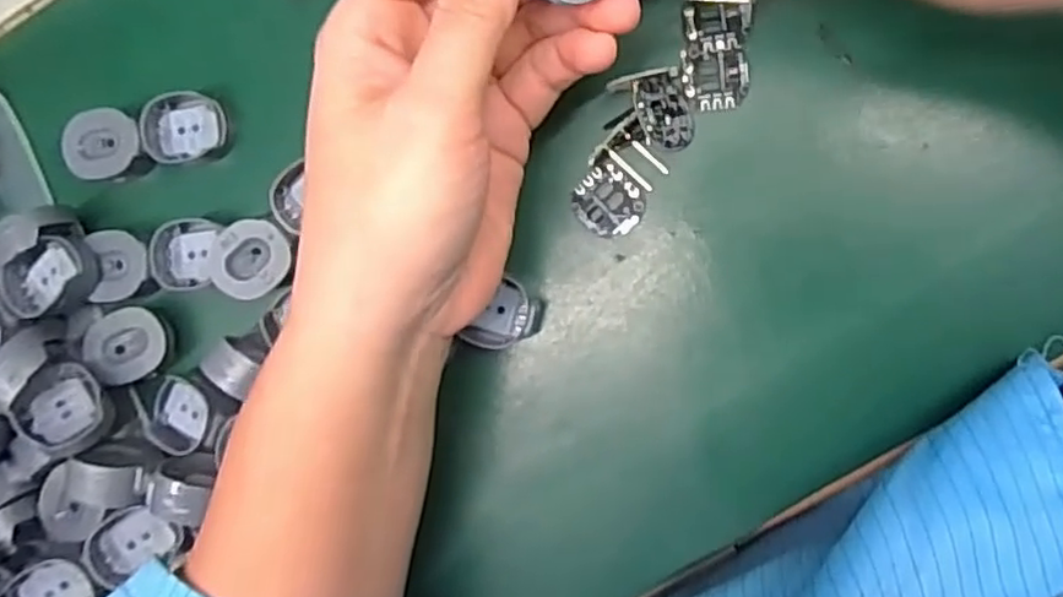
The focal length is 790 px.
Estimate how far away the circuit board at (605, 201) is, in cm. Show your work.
Endpoints: (580, 180), (635, 226)
True size ≈ 2.4 cm
Size in pixels = √((635 − 580)² + (226 − 180)²) = 72 px
Distance from the camera = focal length × true size / size in pixels = 790 × 2.4 / 72 = 26.3 cm
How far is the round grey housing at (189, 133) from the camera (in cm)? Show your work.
Endpoints: (138, 127), (229, 127)
True size ≈ 3.3 cm
Size in pixels = 229 − 138 = 91 px
Distance from the camera = focal length × true size / size in pixels = 790 × 3.3 / 91 = 28.6 cm
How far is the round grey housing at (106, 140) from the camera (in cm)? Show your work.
Endpoints: (60, 145), (141, 145)
True size ≈ 3.0 cm
Size in pixels = 141 − 60 = 81 px
Distance from the camera = focal length × true size / size in pixels = 790 × 3.0 / 81 = 29.3 cm
